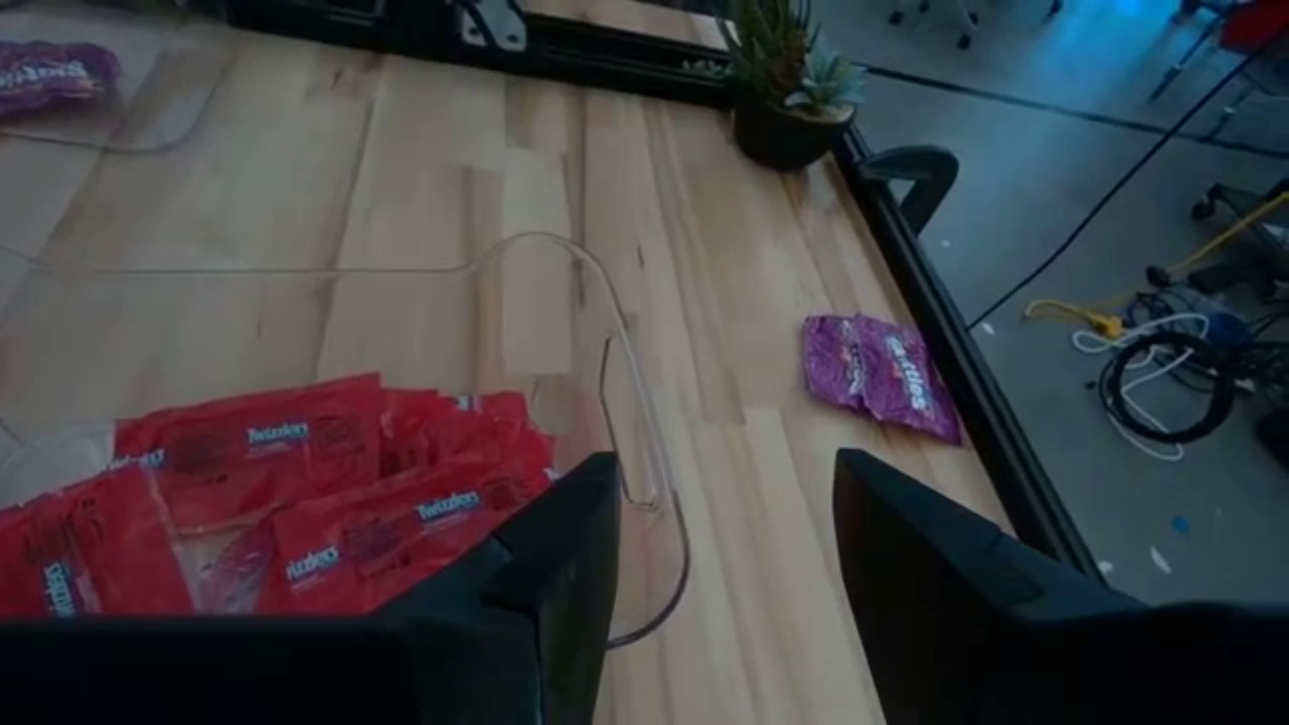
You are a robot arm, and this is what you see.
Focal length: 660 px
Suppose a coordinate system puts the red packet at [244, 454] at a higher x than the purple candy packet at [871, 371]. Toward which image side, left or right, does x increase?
left
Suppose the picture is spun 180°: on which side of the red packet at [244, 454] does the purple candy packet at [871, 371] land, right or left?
left
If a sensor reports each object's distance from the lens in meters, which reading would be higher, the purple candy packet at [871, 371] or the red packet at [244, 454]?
the purple candy packet
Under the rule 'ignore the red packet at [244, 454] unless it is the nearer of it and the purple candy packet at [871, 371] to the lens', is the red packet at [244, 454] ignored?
no
